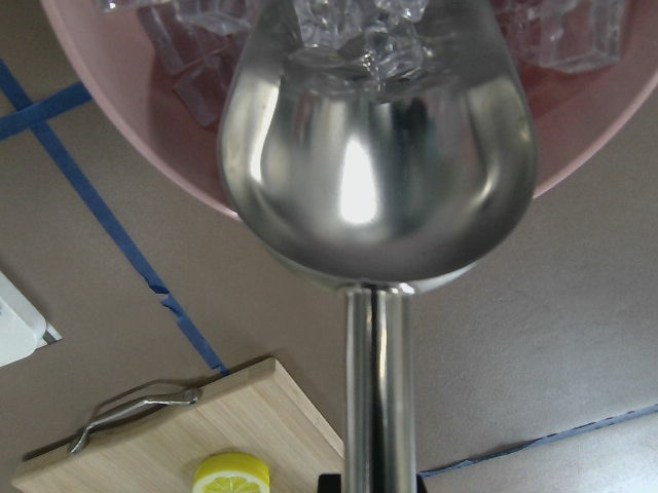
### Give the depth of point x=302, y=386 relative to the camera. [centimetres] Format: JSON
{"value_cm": 36.2}

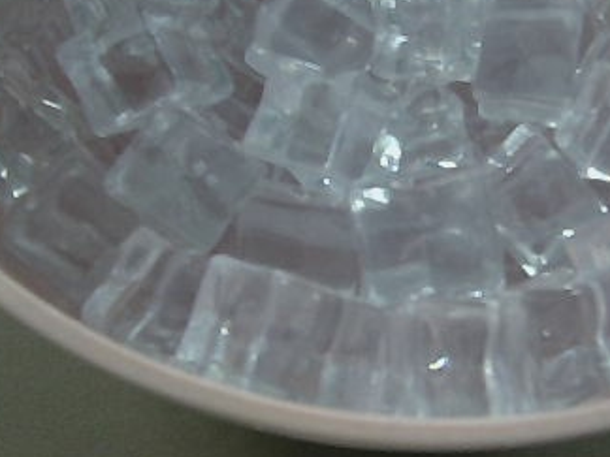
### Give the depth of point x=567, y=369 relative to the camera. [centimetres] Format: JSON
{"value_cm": 14.4}

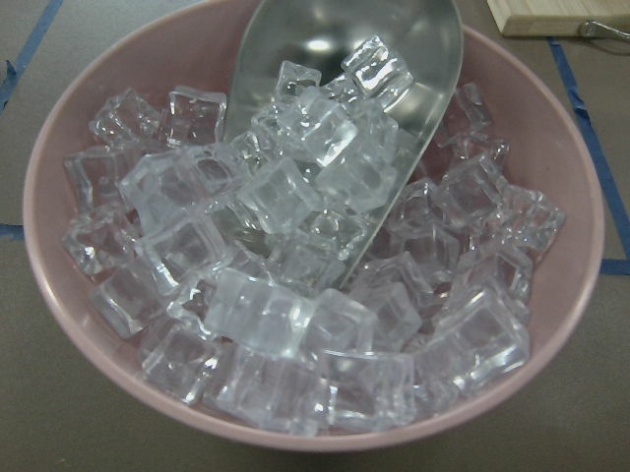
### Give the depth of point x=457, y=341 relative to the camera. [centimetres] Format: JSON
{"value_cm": 15.7}

